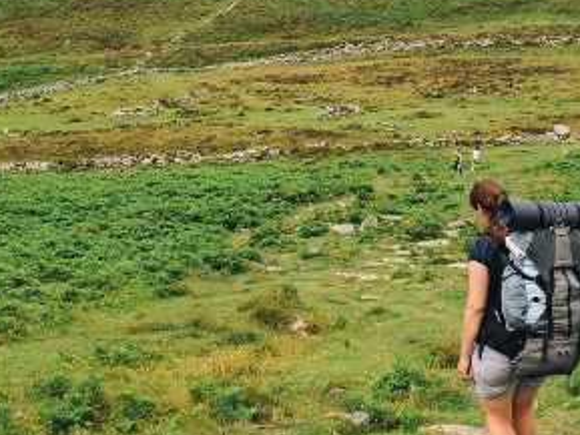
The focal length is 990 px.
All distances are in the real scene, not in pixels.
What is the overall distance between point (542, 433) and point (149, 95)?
5135cm

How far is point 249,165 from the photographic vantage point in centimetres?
4270

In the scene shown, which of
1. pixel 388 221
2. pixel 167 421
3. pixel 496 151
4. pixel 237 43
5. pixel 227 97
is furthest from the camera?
pixel 237 43

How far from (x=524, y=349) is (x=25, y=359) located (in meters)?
12.4

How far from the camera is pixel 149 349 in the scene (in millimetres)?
20196

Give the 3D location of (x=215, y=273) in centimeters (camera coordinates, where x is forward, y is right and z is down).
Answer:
(2702, -199, 149)

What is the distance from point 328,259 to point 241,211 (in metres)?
6.22

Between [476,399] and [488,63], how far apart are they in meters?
50.8

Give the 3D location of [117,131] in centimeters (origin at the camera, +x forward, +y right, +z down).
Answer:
(5286, -920, -465)

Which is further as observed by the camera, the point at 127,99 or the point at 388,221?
the point at 127,99

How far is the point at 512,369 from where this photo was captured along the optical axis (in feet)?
34.5

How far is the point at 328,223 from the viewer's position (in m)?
31.9

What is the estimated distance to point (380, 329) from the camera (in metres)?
20.8

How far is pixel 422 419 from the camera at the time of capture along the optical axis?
14.9m

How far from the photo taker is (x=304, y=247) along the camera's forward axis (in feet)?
96.9

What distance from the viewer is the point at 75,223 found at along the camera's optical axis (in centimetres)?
3299

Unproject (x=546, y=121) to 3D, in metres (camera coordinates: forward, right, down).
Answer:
(47.74, 12.63, -4.73)

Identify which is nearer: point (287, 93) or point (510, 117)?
point (510, 117)

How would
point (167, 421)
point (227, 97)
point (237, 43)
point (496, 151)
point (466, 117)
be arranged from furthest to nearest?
point (237, 43), point (227, 97), point (466, 117), point (496, 151), point (167, 421)

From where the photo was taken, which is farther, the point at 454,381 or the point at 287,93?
the point at 287,93

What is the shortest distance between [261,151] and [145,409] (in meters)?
30.3

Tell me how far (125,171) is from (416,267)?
20.6 metres

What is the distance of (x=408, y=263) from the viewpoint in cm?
2691
